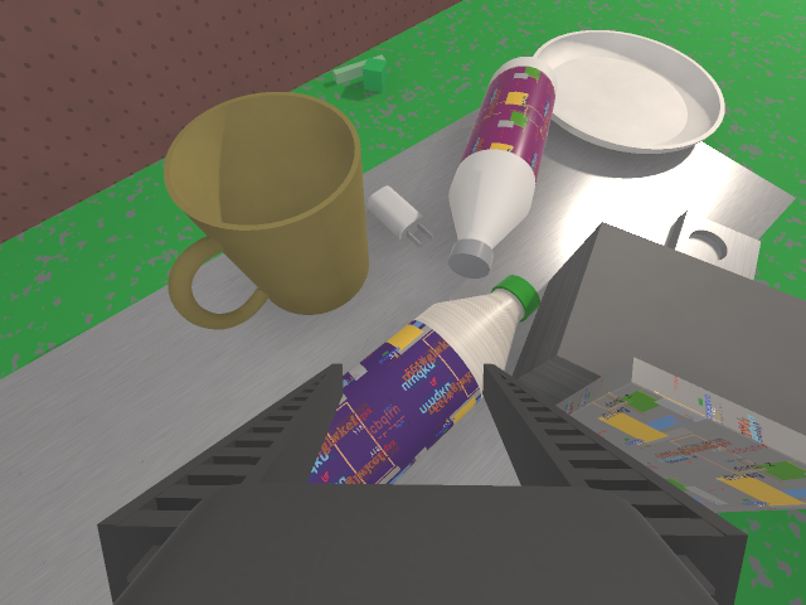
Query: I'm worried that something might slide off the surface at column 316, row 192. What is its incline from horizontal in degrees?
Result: 88
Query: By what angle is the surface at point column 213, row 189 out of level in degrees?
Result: 88
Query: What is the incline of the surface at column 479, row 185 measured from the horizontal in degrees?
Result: 33
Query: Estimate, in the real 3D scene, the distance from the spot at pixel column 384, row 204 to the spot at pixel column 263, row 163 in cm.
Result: 9
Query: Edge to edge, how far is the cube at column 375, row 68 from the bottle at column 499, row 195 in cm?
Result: 11
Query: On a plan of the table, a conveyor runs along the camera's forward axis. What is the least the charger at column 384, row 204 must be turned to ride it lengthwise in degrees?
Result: 44
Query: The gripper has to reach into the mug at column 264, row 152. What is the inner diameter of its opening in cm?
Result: 9
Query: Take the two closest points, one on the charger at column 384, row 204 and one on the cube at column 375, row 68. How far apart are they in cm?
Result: 15
